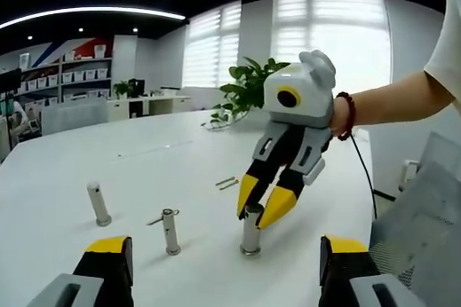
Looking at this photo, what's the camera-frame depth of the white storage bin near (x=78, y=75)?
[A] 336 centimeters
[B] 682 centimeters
A
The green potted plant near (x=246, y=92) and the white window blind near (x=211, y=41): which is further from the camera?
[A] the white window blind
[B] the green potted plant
A
